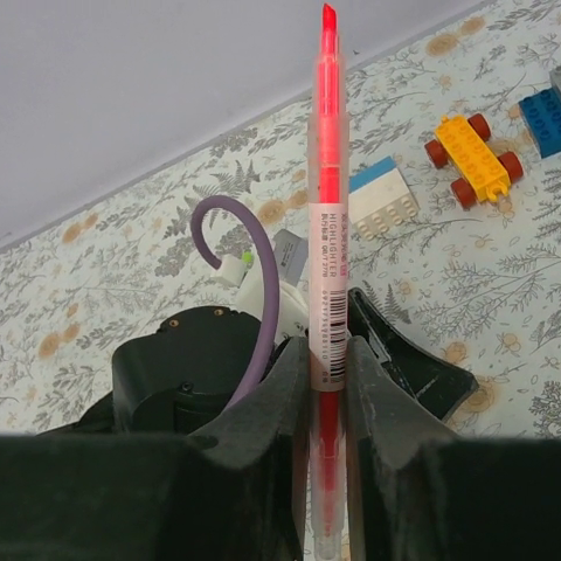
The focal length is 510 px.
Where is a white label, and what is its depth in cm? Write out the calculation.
Location: (327, 213)
Endpoints: (328, 203), (328, 390)
Size in the image = 390 - 203 = 187 px
True size ≈ 4.7 cm
Distance from the camera = focal length · true size / size in the image = 510 · 4.7 / 187 = 12.8 cm
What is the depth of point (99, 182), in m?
0.809
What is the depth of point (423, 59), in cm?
61.4
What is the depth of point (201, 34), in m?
0.630
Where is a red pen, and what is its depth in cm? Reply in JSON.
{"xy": [327, 119], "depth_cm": 11.9}
